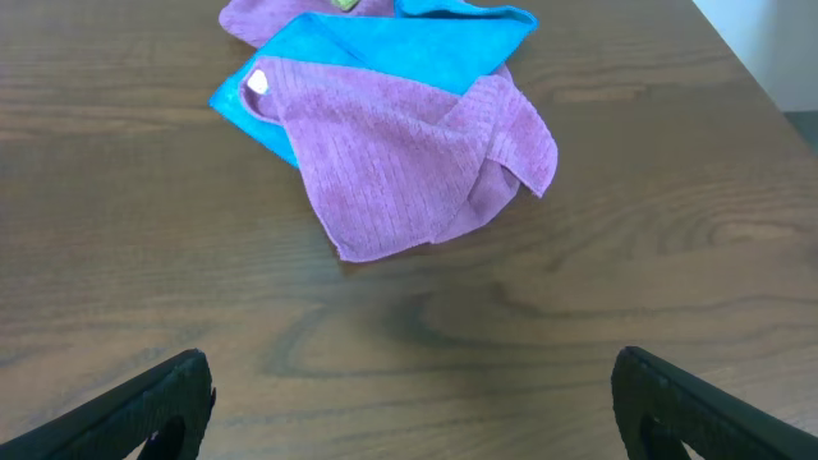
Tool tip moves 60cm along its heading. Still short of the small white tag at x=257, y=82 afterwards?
nope

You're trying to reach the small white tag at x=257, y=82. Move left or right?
left

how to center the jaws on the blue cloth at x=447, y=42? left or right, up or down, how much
right 3.7cm and up 6.8cm

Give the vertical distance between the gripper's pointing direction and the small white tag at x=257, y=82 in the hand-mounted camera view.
up 3.7cm

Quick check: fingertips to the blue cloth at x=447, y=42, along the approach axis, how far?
~35.1cm

